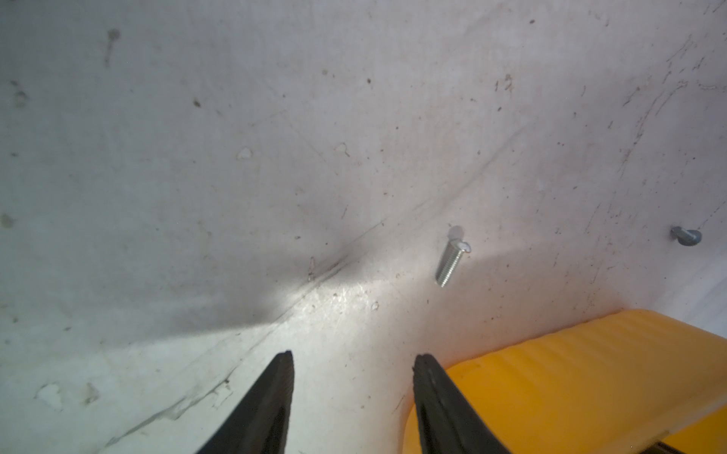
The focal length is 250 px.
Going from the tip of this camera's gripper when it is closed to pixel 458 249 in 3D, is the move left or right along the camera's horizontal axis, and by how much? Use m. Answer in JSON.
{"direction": "right", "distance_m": 0.047}

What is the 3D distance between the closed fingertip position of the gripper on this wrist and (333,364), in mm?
34

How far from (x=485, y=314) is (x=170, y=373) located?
156 mm

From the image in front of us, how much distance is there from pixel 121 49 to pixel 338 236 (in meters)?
0.08

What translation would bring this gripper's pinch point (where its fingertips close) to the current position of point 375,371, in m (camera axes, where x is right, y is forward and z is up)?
(0.009, 0.038, -0.022)

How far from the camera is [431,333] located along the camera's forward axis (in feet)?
0.45

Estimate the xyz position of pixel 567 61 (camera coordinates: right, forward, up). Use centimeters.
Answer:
(9.7, 11.7, 7.0)

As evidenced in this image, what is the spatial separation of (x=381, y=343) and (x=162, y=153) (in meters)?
0.12

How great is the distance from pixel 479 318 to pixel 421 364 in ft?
0.25

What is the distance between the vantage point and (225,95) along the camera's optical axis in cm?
8.1

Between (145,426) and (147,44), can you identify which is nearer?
(147,44)

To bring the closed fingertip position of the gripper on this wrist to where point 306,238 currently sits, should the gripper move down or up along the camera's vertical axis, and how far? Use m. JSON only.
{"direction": "up", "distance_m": 0.045}

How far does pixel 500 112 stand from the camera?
0.11m

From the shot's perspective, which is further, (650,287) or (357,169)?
(650,287)

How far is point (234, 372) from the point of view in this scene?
0.357 ft

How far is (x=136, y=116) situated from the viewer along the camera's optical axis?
7.6cm

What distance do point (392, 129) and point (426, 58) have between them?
0.03 m

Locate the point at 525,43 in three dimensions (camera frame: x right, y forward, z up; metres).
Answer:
(0.071, 0.108, 0.072)

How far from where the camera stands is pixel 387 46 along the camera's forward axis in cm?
9.2

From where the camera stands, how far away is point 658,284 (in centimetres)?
20.1

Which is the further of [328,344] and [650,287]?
[650,287]

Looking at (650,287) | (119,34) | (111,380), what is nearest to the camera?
(119,34)

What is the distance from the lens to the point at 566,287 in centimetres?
16.5

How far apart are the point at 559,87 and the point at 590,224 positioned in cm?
8.4

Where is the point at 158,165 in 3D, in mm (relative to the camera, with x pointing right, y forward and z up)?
(-63, 81, 17)

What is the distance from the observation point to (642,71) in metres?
0.13

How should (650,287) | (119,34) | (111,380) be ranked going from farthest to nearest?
(650,287)
(111,380)
(119,34)
